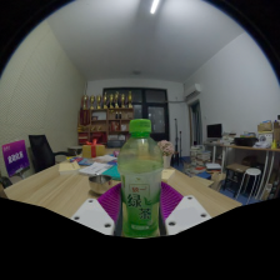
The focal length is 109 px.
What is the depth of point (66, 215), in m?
0.161
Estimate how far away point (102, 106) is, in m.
3.240
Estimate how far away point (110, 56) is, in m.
2.108
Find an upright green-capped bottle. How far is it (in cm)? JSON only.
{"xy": [140, 175], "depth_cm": 10.9}
